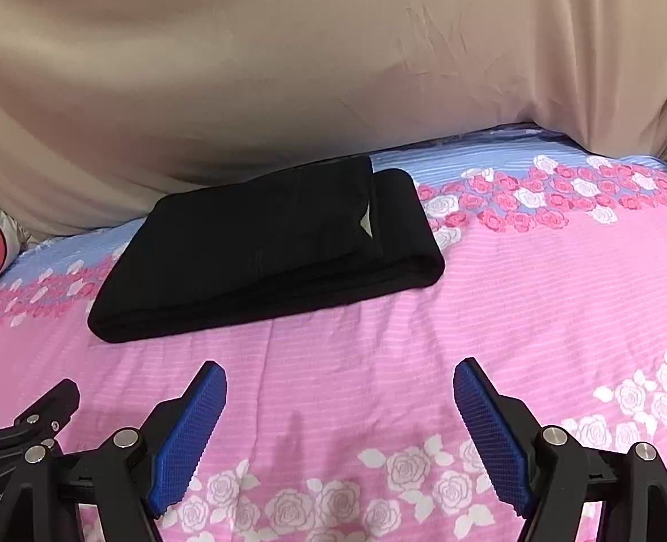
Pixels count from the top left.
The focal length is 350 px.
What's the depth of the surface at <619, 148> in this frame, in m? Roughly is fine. Close to 0.36 m.
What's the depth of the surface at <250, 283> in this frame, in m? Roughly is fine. Close to 0.27 m.
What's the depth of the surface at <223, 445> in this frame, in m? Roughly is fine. Close to 0.20 m.
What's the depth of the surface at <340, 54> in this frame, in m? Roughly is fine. Close to 0.30 m.
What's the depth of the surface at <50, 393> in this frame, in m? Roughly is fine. Close to 0.13 m.
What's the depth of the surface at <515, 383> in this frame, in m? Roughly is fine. Close to 0.19 m.
